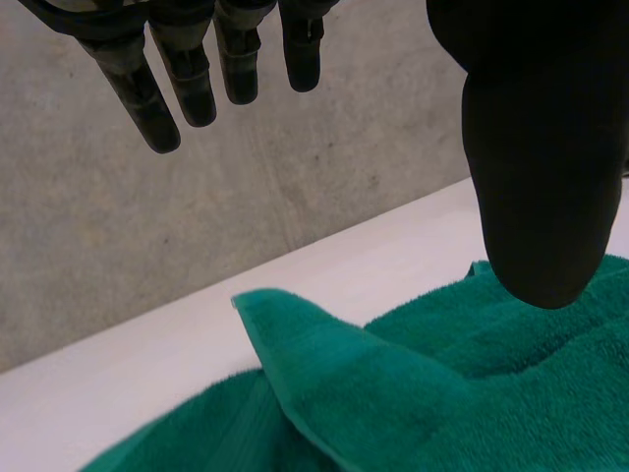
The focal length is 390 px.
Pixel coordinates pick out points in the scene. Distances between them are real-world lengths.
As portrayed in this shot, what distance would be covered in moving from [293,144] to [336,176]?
10.9 cm

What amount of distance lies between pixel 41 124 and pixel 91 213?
0.14 m

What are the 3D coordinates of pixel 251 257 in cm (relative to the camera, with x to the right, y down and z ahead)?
(-11.7, 3.2, 70.5)

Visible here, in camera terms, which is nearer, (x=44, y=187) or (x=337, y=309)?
(x=337, y=309)

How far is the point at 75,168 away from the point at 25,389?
1.010ft

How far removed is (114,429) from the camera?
348 millimetres

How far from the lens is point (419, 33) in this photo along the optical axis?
81.1cm

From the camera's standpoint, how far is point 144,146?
1.995ft

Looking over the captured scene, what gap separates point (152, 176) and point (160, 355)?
0.29 meters

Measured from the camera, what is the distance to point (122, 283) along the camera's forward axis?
61.6 centimetres

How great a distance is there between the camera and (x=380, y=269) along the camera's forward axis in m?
0.51

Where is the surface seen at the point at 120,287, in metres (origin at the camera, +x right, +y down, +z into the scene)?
(-0.313, 0.077, 0.615)

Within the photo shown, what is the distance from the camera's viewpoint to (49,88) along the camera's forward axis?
54.5 centimetres

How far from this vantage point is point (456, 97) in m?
0.88

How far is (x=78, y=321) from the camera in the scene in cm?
59.4

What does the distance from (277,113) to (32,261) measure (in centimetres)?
45.3

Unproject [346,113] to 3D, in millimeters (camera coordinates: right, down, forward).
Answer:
(61, -248, 758)

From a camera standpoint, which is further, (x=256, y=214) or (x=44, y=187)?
(x=256, y=214)

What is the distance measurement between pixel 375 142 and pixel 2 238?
653 mm

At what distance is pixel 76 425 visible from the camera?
369 millimetres

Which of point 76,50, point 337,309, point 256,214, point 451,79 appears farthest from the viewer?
point 451,79

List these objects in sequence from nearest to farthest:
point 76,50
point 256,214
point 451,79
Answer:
point 76,50 → point 256,214 → point 451,79
